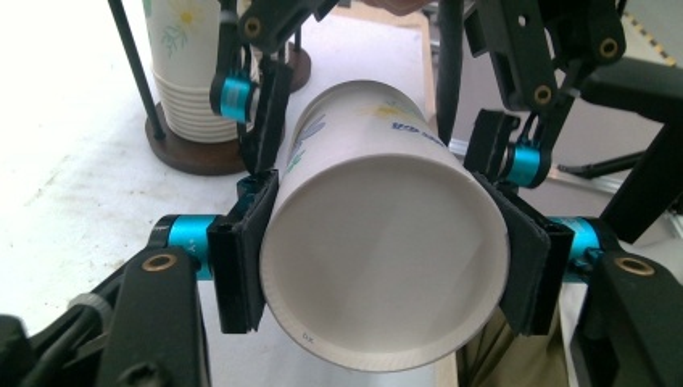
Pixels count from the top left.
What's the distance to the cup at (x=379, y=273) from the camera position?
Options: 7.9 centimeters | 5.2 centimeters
7.9 centimeters
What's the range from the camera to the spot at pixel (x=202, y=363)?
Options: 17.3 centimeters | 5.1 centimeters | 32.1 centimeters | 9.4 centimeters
5.1 centimeters
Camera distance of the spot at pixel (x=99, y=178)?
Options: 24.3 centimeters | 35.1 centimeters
24.3 centimeters
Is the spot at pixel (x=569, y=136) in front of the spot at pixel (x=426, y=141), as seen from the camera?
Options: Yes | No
No
